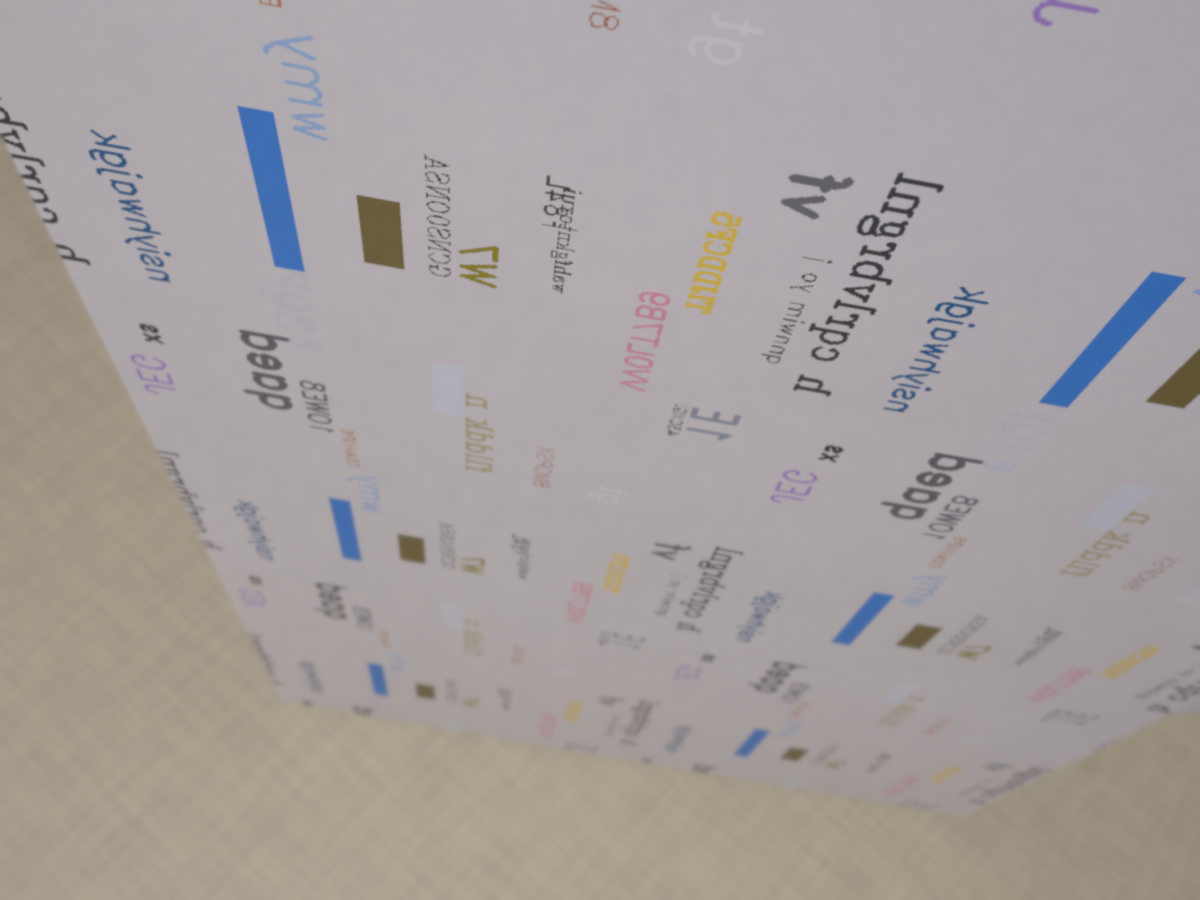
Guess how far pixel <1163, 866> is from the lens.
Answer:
Approximately 13.5 inches.
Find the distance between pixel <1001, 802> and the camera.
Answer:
That's 13.6 inches.
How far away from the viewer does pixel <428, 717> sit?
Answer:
13.0 inches from the camera.
